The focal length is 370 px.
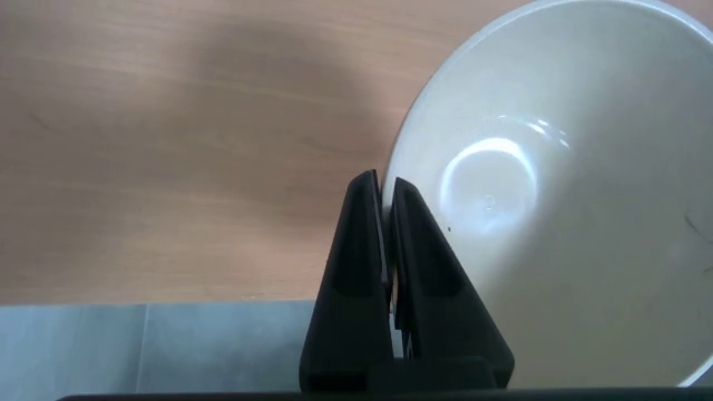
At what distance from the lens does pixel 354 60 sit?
325 mm

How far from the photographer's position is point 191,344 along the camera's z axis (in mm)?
861

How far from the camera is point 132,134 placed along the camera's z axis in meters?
0.256

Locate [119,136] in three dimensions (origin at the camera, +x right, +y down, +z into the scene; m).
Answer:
(-0.164, -0.048, 0.253)

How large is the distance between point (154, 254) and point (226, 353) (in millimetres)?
739

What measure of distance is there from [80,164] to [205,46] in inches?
5.04

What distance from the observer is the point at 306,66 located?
311mm

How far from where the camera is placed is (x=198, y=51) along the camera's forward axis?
28.6 cm

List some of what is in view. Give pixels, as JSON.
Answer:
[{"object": "bowl", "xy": [558, 212]}]

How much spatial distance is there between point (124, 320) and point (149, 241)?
25.64 inches

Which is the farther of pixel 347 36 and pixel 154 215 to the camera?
pixel 347 36

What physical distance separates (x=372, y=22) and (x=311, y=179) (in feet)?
0.545

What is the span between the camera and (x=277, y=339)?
921mm

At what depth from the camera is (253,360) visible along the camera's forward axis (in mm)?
896

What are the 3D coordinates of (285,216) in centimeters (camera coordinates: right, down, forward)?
(-5.2, 0.8, 27.5)

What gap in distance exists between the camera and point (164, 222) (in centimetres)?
25.1

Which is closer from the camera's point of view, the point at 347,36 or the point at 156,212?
the point at 156,212
